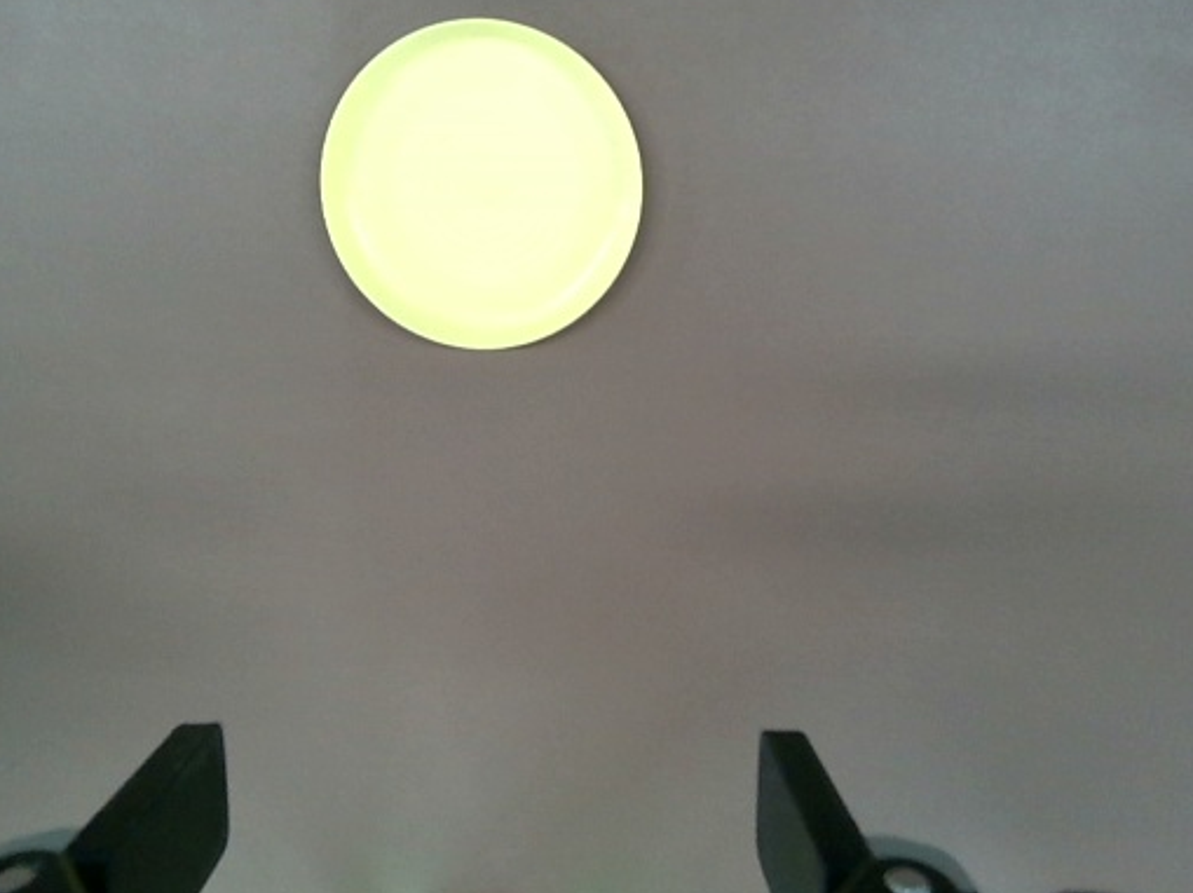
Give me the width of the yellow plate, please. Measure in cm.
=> 18.6cm
